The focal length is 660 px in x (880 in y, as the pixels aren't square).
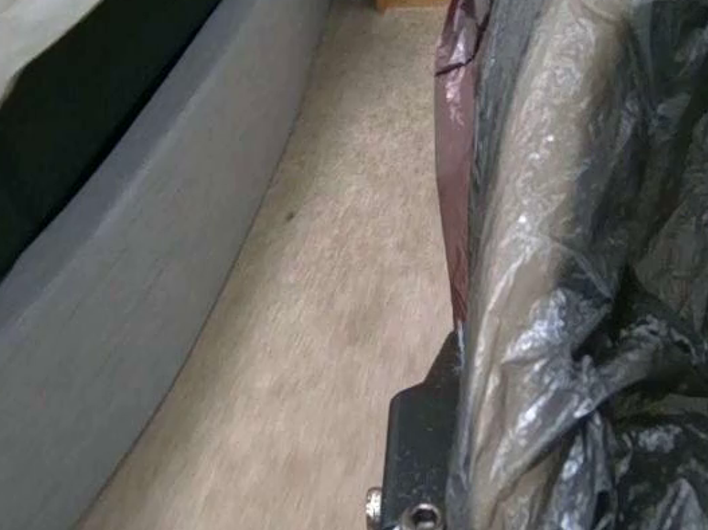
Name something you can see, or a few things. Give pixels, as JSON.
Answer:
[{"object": "crinkled bag liner", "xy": [593, 271]}]

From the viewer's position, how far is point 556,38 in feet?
0.360

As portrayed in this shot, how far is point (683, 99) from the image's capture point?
10.9cm

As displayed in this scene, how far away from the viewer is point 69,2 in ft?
1.694

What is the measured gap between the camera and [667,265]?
114 millimetres

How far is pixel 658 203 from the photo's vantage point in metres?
0.111
